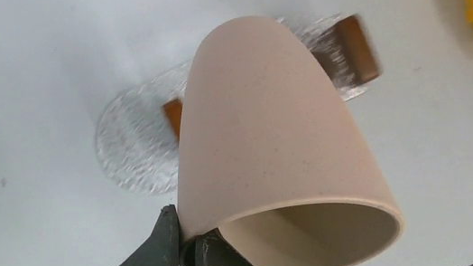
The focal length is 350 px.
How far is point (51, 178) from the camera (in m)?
0.38
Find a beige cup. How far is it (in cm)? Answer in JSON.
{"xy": [279, 172], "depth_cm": 11.0}
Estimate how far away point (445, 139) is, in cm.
40.6
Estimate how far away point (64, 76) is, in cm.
37.3
